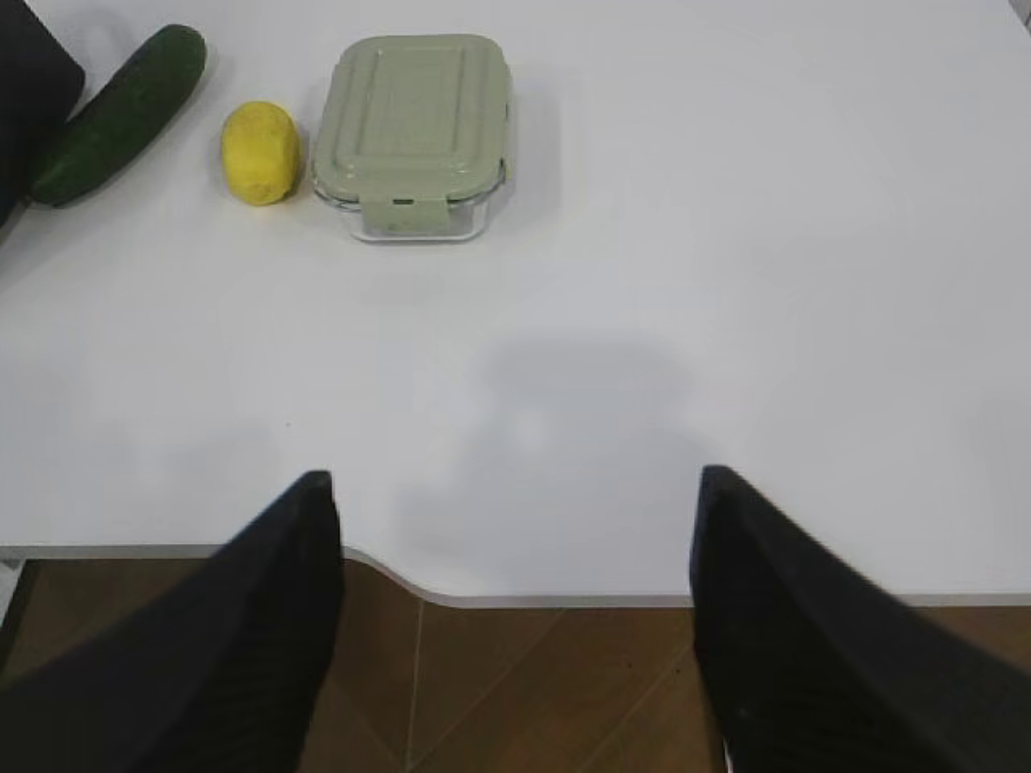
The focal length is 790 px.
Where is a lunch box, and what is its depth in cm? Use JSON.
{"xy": [413, 131], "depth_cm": 43.3}
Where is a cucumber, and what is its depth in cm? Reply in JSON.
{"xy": [118, 115], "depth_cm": 49.8}
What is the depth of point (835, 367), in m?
0.398
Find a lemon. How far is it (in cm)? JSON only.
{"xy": [260, 153], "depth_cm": 46.4}
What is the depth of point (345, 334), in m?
0.425
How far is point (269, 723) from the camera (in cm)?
9.2
